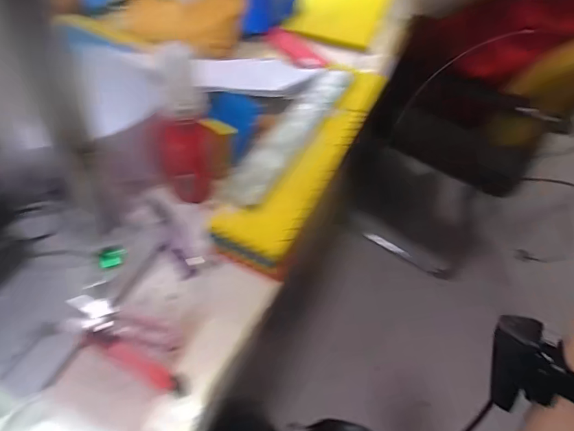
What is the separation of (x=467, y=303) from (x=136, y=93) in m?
1.120

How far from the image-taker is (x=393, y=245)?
136.8 cm

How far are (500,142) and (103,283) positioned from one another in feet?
2.744

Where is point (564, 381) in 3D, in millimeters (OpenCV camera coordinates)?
(195, 116, 318)

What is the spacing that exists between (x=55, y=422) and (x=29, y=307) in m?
0.100

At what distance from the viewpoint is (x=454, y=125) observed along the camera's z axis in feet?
3.132

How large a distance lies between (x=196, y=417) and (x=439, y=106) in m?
0.839

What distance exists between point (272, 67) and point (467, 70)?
0.496 meters

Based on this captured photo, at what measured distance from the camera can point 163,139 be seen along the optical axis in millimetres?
419

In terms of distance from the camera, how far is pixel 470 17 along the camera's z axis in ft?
2.420

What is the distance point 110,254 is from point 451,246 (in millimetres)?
1103

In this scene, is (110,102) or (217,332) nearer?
(217,332)

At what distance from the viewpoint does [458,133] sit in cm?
95.7

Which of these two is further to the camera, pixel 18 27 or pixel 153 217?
pixel 153 217

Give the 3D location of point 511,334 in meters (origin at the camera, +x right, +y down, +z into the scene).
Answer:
(0.166, 0.088, 0.330)

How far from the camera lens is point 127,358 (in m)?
0.370

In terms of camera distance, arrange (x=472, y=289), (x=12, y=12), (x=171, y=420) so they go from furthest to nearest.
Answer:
(x=472, y=289) > (x=171, y=420) > (x=12, y=12)

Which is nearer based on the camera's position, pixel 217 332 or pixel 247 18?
pixel 217 332

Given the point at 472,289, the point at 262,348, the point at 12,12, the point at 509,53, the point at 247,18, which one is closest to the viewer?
the point at 12,12

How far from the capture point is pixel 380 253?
139.1 centimetres

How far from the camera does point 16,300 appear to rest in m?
0.369

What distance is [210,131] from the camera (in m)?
0.470

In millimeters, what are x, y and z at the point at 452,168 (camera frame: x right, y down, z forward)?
(388, -113, 1010)
